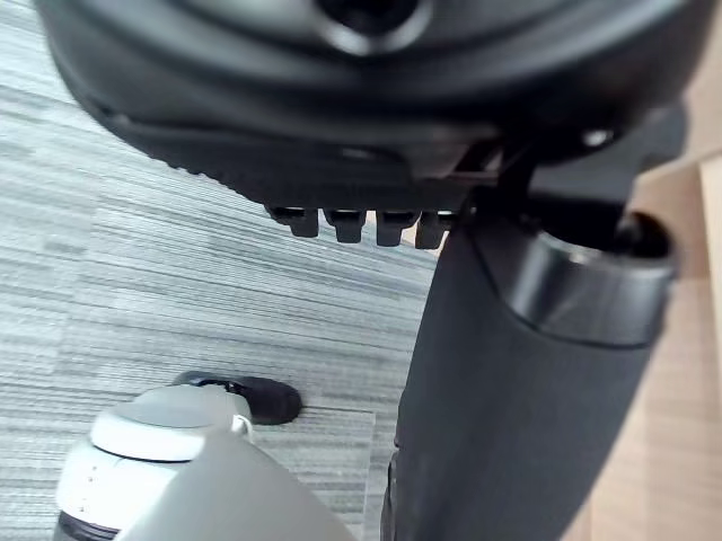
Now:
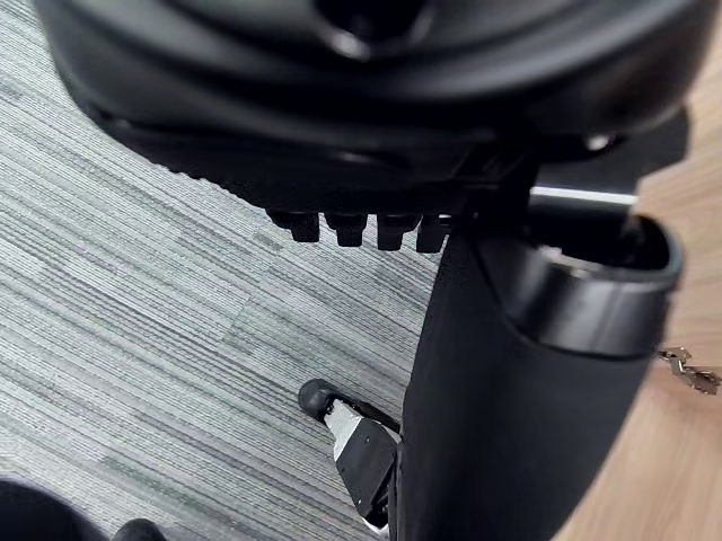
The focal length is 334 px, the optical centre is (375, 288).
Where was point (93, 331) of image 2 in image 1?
out of view
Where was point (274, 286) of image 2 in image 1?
[93, 295]
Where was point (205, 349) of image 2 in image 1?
[36, 391]
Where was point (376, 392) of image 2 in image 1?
[257, 363]
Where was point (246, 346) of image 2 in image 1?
[85, 371]
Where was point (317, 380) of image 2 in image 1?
[183, 375]
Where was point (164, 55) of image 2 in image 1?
on the gripper
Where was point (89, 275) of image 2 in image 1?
out of view
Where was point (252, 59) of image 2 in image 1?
on the gripper
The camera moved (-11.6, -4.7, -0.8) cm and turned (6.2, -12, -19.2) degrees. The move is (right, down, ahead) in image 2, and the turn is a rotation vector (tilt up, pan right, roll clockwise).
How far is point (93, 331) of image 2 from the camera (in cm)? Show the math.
Match in image 1: out of view, so can't triangulate
Estimated depth ≈ 50.1 cm
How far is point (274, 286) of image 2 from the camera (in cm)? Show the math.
Match in image 1: (93, 295)
Lens distortion: small
Without the rotation = (93, 295) rotated by (-6.2, 12, 19.2) degrees = (202, 257)
Disparity in x = 202 − 274 = -72 px
Pixels from centre = 202 − 375 = -173 px
Depth = (focal length × move right − pixels from centre × move ahead) ÷ disparity = (334 × (-11.6) − (-173) × (-0.8)) ÷ (-72) = (-3874.4 − 138.4) ÷ (-72) = -4012.8 ÷ (-72) = 55.7 cm
